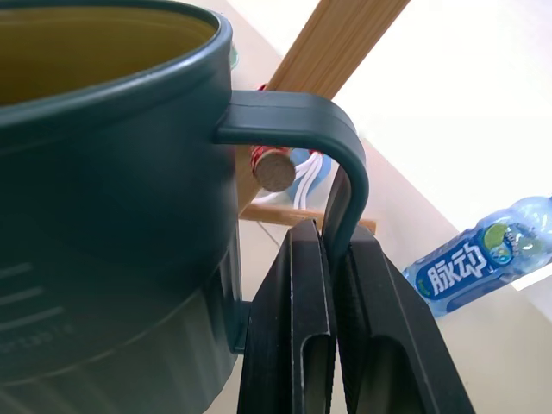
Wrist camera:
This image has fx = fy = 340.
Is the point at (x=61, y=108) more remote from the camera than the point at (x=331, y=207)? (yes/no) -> No.
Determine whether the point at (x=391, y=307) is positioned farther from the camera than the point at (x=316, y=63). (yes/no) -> No.
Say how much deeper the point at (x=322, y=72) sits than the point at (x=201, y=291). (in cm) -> 4.2 cm.
